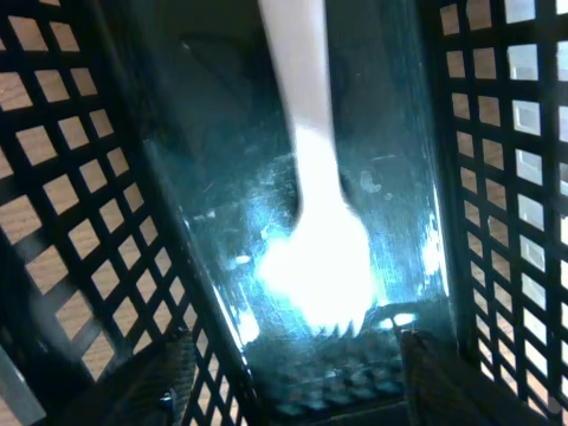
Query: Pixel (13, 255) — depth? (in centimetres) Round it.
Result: 8
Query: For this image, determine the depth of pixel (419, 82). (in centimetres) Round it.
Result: 13
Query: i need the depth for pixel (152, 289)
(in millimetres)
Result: 118
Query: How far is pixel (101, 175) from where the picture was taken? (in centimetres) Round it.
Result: 11
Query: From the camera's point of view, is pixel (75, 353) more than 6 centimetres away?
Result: Yes.
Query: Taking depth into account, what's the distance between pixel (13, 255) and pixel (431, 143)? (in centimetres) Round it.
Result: 13
